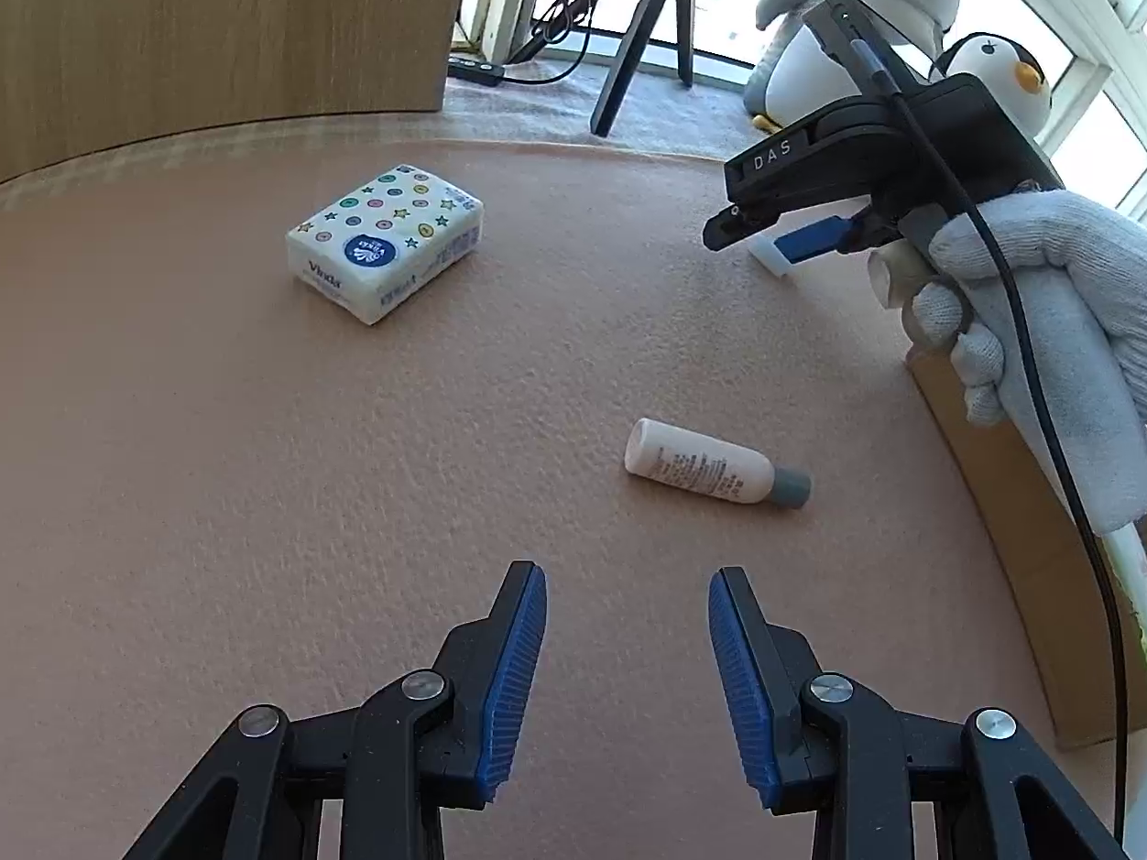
**Give me the direct distance from the brown cardboard box at (1033, 534) to the small white cylinder at (661, 451). [centimetres] Reply in plain English.**
Around 19.7 cm, point to point.

**the small white cylinder at (661, 451), width
[centimetres] Reply in plain English.**
It's about 2.1 cm across.

**What's the camera's distance to the small white cylinder at (661, 451) (centimetres)? Reply in plain English.**
I'd estimate 19.8 cm.

